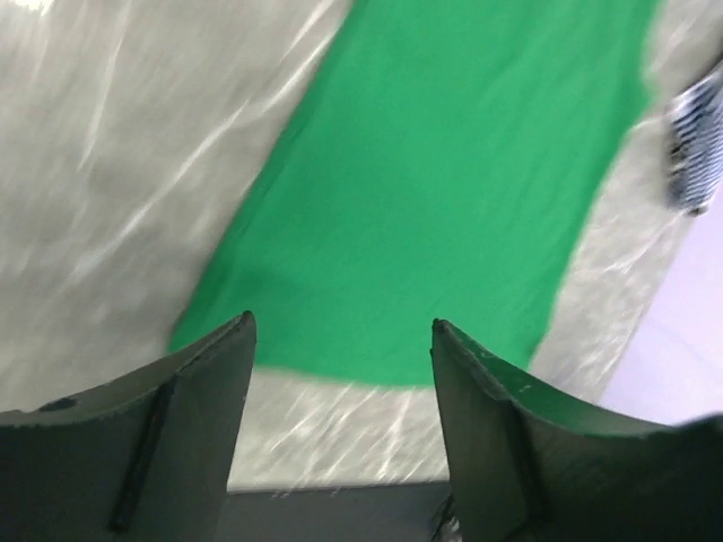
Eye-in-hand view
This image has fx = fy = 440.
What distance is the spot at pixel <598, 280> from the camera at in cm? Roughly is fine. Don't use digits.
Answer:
fifty-five centimetres
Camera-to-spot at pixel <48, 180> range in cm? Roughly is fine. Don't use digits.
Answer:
eighteen centimetres
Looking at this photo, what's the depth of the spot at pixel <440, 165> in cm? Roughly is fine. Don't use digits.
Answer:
thirty-one centimetres
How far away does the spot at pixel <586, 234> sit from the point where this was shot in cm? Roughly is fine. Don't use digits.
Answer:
forty-nine centimetres
